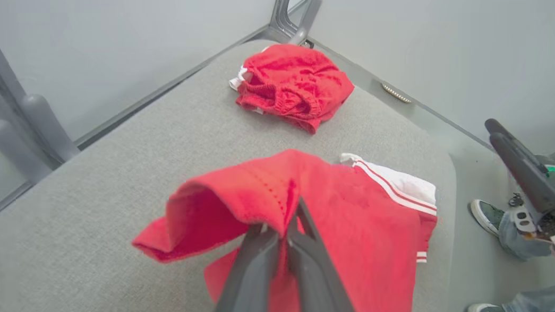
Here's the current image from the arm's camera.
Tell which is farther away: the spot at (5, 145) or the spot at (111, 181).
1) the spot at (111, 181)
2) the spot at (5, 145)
2
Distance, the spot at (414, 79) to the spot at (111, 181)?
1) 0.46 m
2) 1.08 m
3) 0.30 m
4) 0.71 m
2
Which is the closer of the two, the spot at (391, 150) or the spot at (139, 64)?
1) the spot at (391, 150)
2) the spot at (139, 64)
1
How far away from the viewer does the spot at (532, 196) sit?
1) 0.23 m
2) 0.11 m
1
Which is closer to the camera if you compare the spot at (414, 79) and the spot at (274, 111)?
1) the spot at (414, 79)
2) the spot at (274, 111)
2
